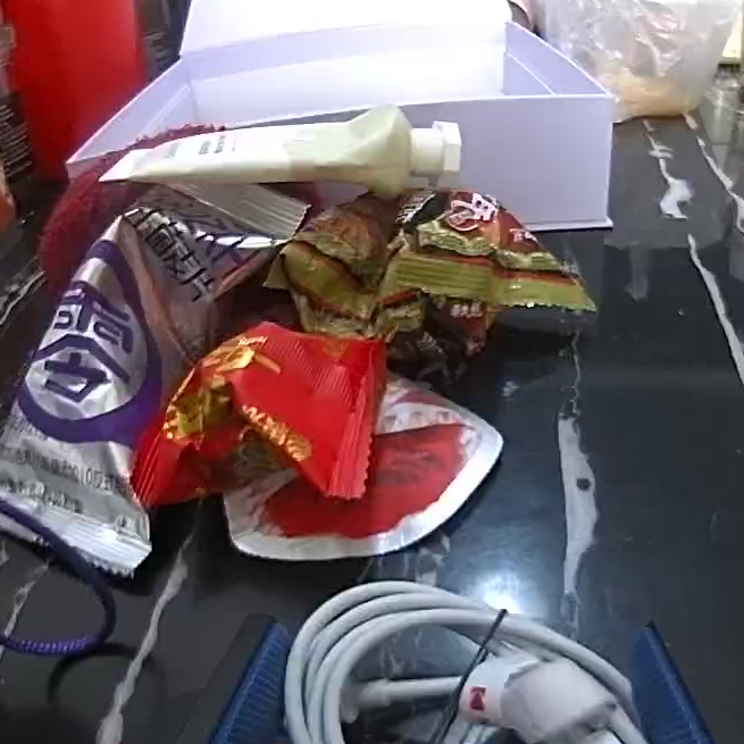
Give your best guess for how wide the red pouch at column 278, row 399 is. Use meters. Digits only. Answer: 0.034
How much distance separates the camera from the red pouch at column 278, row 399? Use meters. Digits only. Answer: 0.146
